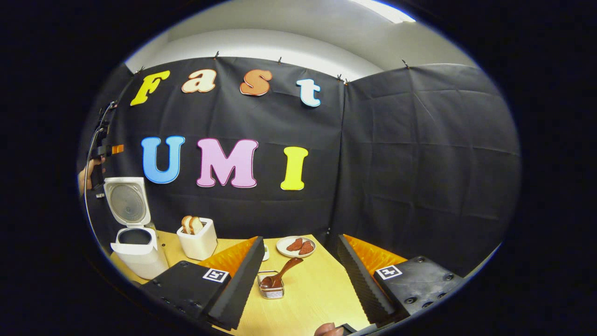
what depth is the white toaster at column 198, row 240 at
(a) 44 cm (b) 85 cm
(a)
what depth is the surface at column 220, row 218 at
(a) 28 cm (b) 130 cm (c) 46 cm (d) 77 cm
(d)
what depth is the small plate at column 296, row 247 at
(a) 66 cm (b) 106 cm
(a)
